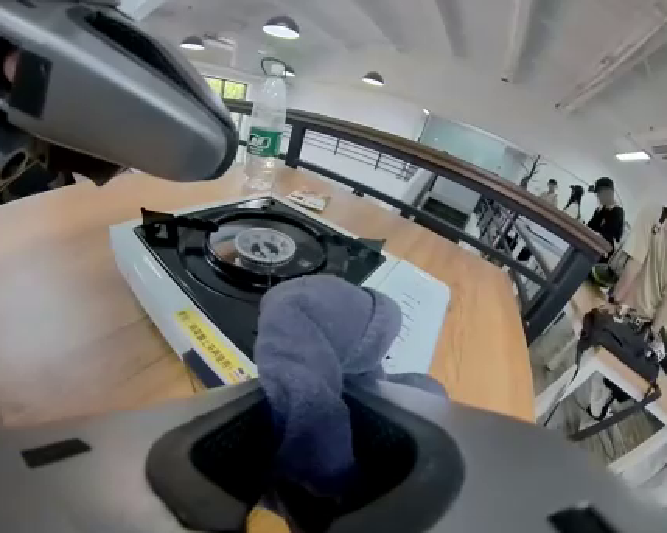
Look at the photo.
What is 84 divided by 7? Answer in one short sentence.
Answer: 84 divided by 7 is 12.
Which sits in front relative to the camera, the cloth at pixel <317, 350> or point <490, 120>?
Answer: the cloth at pixel <317, 350>
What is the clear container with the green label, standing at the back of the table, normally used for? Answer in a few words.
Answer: Holding drinking water
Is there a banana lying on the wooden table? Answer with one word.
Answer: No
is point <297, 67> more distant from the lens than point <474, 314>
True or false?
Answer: true
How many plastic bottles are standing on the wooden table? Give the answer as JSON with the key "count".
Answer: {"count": 1}
